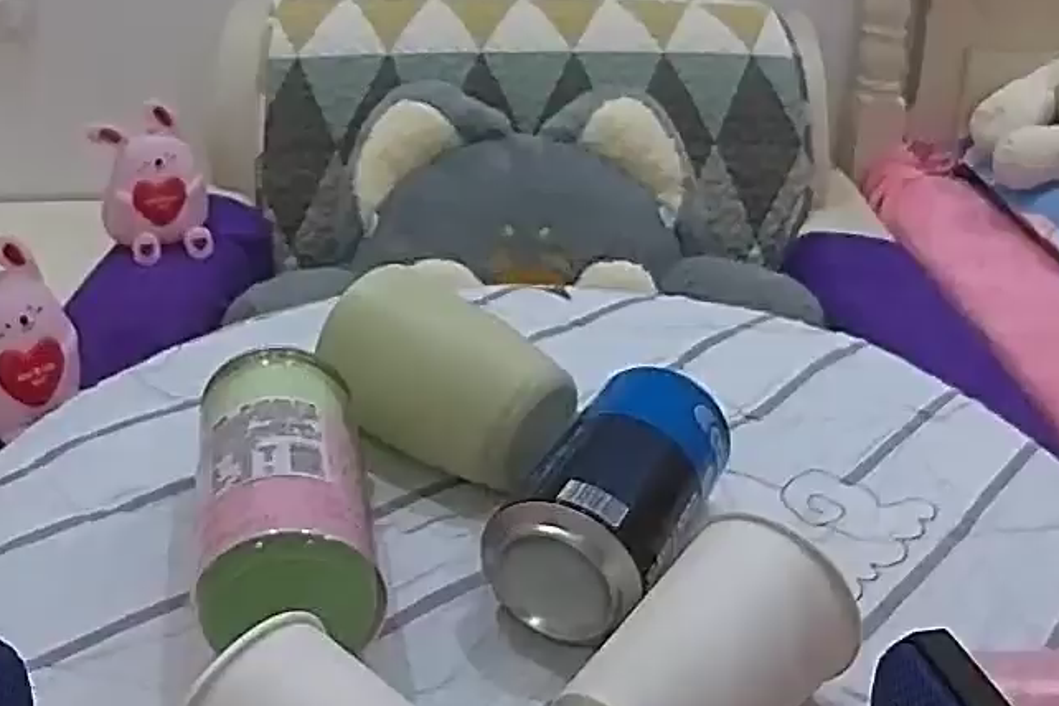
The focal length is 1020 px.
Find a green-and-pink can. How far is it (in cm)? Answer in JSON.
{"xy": [287, 530], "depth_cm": 32.5}
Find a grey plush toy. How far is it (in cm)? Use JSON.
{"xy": [581, 203], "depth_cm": 106.8}
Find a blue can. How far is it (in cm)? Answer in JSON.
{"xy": [617, 494], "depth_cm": 35.5}
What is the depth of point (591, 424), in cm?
39.5
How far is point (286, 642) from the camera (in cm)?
27.2
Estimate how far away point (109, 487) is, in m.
0.445
